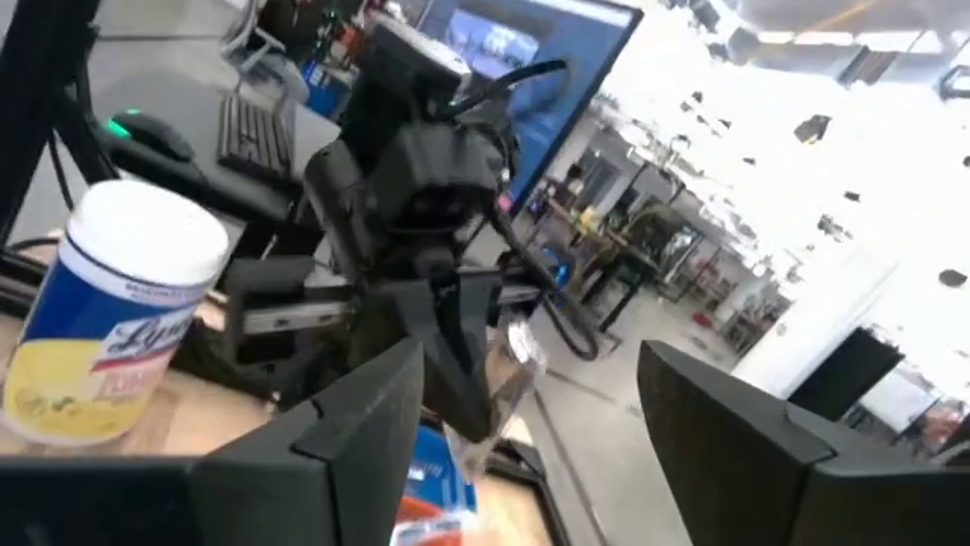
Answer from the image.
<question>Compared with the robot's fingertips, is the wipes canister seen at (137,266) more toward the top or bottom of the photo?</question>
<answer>Top.</answer>
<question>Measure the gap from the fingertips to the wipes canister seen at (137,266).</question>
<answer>About 36.3 centimeters.</answer>
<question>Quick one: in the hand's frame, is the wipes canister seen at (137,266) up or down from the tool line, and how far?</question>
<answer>Down 6.4 centimeters.</answer>
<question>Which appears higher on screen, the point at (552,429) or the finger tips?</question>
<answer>The finger tips.</answer>
